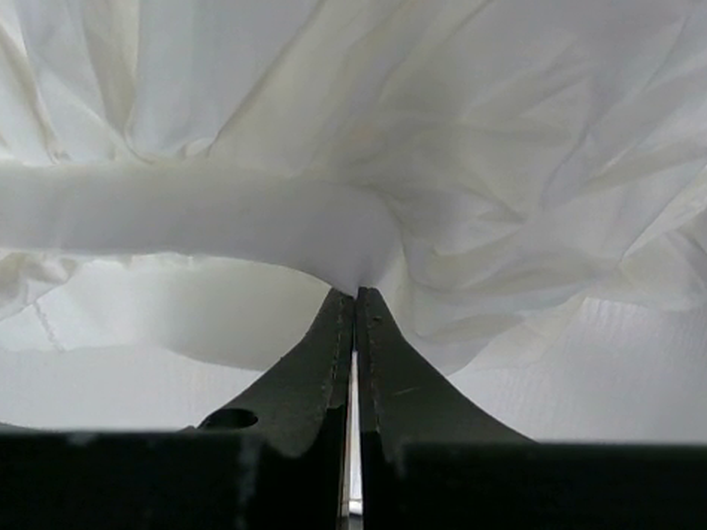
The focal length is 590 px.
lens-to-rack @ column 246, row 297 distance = no rack in view
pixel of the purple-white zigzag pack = purple-white zigzag pack not visible
